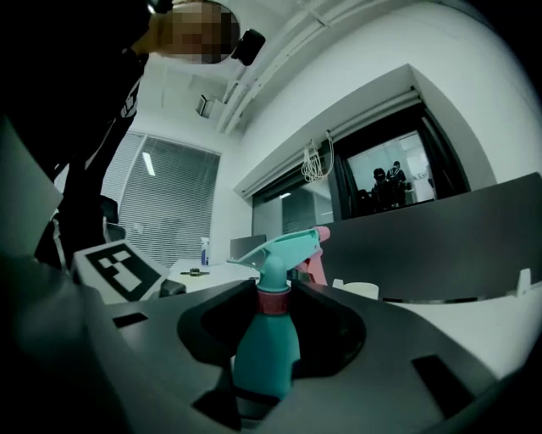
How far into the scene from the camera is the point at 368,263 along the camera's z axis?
298 mm

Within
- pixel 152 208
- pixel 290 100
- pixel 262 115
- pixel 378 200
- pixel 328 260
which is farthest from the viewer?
pixel 262 115

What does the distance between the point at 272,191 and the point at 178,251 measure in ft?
4.840

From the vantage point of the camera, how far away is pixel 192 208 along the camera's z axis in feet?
5.041

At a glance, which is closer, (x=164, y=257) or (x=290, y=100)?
(x=290, y=100)

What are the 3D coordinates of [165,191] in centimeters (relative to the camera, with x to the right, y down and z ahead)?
(-136.3, -34.3, 135.9)

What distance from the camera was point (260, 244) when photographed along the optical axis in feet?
2.728

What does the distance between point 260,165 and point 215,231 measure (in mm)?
1050

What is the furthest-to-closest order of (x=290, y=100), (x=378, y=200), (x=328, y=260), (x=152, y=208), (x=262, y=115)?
1. (x=262, y=115)
2. (x=152, y=208)
3. (x=290, y=100)
4. (x=378, y=200)
5. (x=328, y=260)

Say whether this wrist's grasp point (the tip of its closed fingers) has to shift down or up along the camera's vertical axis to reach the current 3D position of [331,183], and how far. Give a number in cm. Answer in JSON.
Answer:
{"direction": "up", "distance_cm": 29.2}

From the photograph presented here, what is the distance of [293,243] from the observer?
109 millimetres

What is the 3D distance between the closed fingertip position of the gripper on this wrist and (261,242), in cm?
73.1

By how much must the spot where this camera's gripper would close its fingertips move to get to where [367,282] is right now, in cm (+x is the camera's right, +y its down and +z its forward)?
(28.0, 13.1, 18.4)

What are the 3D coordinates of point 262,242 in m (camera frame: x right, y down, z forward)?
(-0.061, 0.156, 0.816)

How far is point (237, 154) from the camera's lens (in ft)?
6.452

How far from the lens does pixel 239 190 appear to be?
6.092 feet

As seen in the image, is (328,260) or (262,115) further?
(262,115)

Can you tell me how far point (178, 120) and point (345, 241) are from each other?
100.38 inches

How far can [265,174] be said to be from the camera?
4.666 feet

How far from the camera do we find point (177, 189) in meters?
1.447

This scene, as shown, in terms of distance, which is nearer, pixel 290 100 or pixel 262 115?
pixel 290 100

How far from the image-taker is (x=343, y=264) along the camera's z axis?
14.34 inches

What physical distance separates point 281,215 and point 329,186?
0.802 meters

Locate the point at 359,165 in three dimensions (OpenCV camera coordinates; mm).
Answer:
(718, -425, 888)

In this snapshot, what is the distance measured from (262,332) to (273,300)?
0.030m

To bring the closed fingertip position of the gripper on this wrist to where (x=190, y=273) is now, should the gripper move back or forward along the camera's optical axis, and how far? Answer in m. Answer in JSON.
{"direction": "forward", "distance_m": 0.538}

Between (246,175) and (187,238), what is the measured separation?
1087 mm
